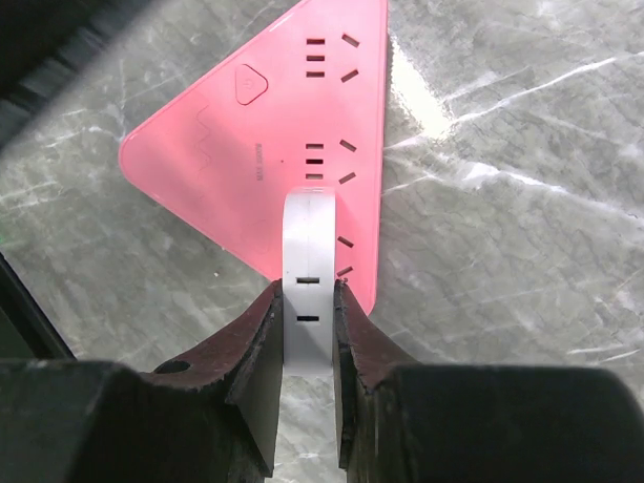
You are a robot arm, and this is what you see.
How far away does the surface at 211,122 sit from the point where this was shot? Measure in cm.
Its depth is about 17.6 cm.
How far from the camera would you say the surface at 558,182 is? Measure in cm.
Looks like 19.3 cm.
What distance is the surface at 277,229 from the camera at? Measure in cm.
The camera is 18.3 cm from the surface at 277,229.
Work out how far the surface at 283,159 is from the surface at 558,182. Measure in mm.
Somewhere around 129 mm.
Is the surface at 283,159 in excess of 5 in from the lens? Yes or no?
Yes.
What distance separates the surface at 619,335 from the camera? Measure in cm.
I'd say 19.7 cm.
